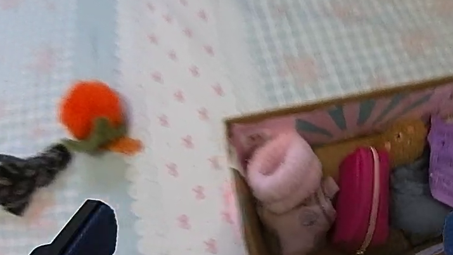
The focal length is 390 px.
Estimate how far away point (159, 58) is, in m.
0.47
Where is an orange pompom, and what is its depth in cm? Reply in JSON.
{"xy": [92, 106], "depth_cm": 37.7}
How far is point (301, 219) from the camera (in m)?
0.34
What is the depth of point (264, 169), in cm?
34.0
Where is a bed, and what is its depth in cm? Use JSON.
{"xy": [168, 11], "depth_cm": 50.8}
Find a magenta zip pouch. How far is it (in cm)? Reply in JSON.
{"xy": [364, 202], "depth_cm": 33.3}
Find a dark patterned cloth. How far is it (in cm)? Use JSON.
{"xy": [19, 179], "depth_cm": 35.3}
